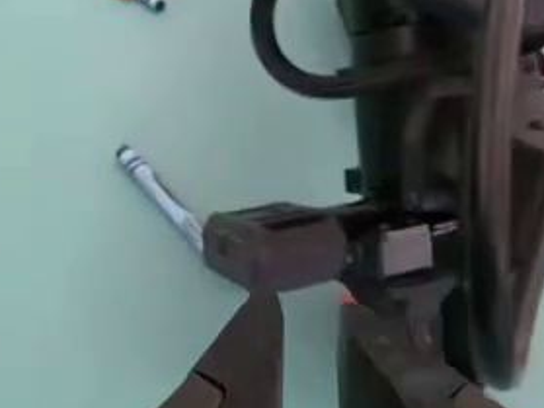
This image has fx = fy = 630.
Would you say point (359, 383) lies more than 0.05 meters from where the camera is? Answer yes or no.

yes

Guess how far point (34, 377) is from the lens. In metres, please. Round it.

0.22 meters

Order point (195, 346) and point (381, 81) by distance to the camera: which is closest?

point (381, 81)

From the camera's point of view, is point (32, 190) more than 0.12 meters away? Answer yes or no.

yes

